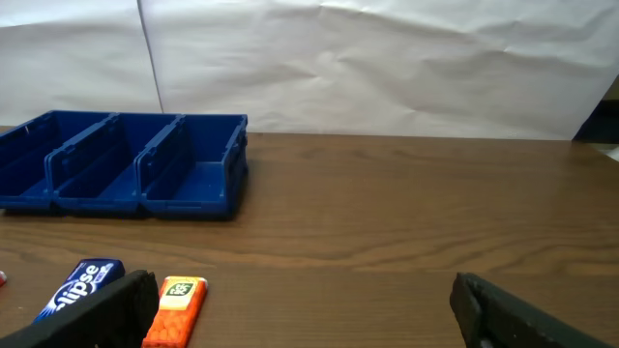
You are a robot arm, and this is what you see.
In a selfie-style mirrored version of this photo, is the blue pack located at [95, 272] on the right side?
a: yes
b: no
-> a
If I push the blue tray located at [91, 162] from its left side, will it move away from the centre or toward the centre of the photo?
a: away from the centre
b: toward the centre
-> b
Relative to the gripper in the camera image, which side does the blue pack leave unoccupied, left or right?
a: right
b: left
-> a
